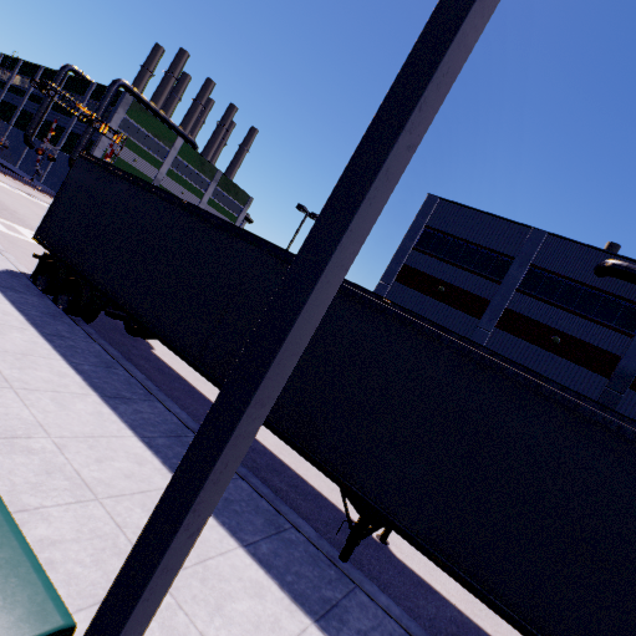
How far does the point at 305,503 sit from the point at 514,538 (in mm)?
4064

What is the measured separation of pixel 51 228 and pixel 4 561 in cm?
1147

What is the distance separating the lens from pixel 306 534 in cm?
600

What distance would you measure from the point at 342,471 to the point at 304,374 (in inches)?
66.2

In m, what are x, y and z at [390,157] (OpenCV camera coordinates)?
(0.31, -0.69, 1.72)

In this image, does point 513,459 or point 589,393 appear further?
point 589,393

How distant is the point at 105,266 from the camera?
10.0m

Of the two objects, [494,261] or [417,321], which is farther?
[494,261]

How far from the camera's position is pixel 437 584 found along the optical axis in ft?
23.3

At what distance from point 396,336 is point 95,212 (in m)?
8.89

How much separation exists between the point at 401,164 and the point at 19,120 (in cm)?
8155

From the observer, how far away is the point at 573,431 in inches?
183

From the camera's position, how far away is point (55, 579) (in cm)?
349

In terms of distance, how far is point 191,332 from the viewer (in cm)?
816

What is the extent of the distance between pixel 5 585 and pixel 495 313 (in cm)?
2666

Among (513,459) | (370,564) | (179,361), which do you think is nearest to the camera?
(513,459)

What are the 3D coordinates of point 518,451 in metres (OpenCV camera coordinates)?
(2.59, 1.72, 4.88)

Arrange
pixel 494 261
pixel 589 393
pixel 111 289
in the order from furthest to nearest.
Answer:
pixel 494 261, pixel 589 393, pixel 111 289

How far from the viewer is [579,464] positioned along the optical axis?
14.9ft

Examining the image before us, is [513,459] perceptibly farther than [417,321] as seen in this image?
No

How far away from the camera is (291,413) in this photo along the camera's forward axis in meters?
6.61

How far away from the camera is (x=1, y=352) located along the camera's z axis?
6848 millimetres

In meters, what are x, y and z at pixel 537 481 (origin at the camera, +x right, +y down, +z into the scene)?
(2.75, 2.04, 4.70)
